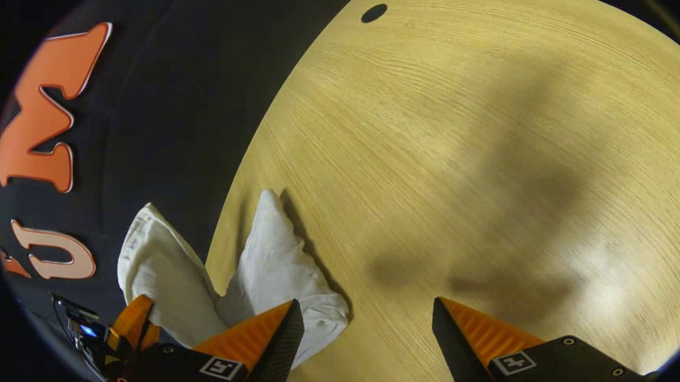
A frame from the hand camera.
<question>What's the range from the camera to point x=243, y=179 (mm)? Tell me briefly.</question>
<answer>From the lens, point x=243, y=179 is about 566 mm away.</answer>
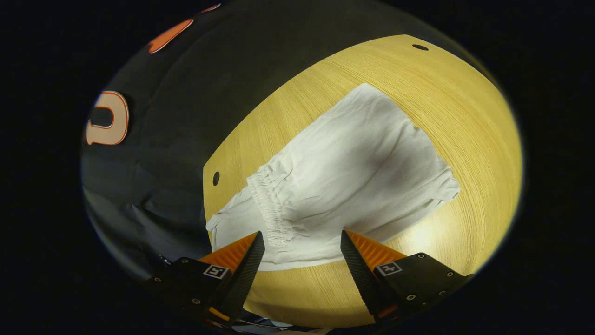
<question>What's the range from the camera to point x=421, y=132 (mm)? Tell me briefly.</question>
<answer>From the lens, point x=421, y=132 is about 122 mm away.</answer>
